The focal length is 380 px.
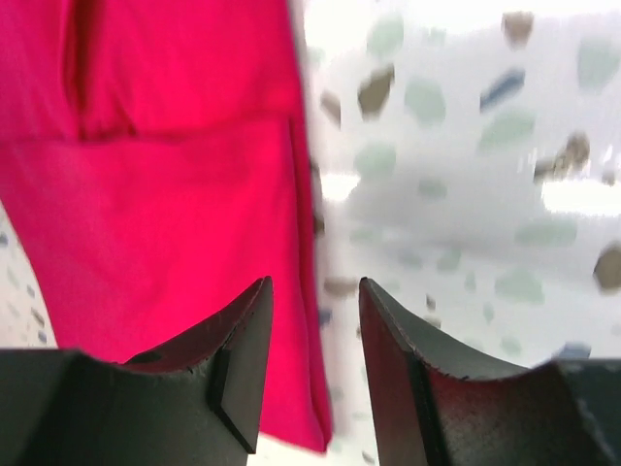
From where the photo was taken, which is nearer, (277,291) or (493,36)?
(493,36)

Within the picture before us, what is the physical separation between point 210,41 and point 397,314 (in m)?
0.135

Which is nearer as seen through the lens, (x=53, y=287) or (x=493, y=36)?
(x=493, y=36)

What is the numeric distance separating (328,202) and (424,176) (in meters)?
0.046

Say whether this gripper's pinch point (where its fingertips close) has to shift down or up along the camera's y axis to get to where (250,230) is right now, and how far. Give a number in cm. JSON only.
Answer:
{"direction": "up", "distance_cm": 2.2}

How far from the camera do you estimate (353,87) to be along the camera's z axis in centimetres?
15.4

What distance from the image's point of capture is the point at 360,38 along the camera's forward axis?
0.478ft

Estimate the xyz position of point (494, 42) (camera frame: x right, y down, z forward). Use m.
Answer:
(0.061, -0.068, 0.130)

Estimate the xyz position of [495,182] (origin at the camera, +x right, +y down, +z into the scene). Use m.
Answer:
(0.069, -0.022, 0.148)

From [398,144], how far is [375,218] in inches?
1.39

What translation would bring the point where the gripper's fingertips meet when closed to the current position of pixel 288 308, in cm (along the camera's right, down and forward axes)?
(-1.4, 1.9, 5.2)

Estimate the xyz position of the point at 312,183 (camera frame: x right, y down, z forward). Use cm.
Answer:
(-0.3, -2.6, 18.0)

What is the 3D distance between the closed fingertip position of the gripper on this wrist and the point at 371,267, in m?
0.046

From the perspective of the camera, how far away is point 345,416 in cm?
23.8

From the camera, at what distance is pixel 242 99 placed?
16.5 cm

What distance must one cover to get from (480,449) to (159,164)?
0.630ft

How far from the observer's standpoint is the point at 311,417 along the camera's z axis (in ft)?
0.749

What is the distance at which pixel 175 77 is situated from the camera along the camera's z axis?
6.76 inches

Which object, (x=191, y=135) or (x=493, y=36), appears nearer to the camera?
(x=493, y=36)

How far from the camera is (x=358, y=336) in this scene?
207mm

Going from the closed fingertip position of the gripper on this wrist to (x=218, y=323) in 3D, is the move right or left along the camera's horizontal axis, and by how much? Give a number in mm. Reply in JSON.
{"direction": "left", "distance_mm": 23}

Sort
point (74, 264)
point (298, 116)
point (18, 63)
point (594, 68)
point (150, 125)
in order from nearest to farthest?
point (594, 68), point (298, 116), point (150, 125), point (18, 63), point (74, 264)

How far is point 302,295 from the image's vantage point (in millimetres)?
203

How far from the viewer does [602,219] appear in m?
0.139

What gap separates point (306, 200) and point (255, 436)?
0.104 meters

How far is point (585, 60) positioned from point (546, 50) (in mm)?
12

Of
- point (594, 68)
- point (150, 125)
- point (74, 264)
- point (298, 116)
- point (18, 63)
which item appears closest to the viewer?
point (594, 68)
